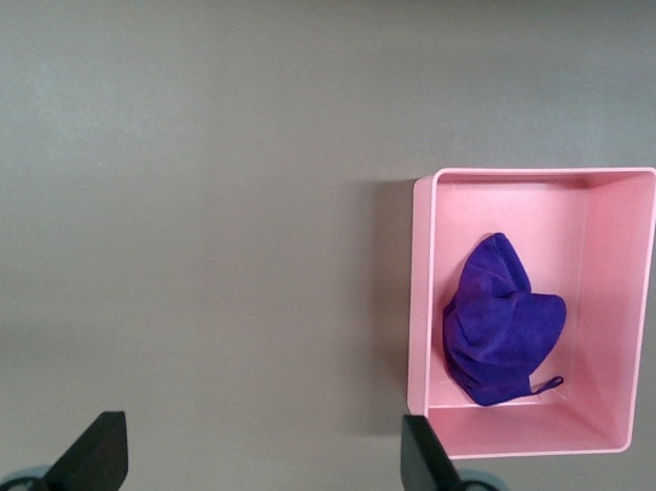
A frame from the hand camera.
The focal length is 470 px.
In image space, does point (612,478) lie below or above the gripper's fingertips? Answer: Point (612,478) appears below the gripper's fingertips in the image.
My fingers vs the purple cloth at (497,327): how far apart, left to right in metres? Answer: The lateral move that lines the hand up with the purple cloth is 0.244 meters right.
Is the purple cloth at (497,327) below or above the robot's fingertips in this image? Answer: The purple cloth at (497,327) appears above the robot's fingertips in the image.
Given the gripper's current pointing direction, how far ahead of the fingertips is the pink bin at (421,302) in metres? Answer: The remaining forward travel before the fingers are even with the pink bin is 0.368 meters.
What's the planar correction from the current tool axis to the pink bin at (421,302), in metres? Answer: The alignment correction needed for the pink bin at (421,302) in the gripper's own frame is 0.153 meters right and 0.037 meters down.
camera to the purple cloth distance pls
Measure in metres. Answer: In camera coordinates, the purple cloth has a depth of 0.543 meters.
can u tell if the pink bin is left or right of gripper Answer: In the photo, the pink bin is found to the right of the gripper.
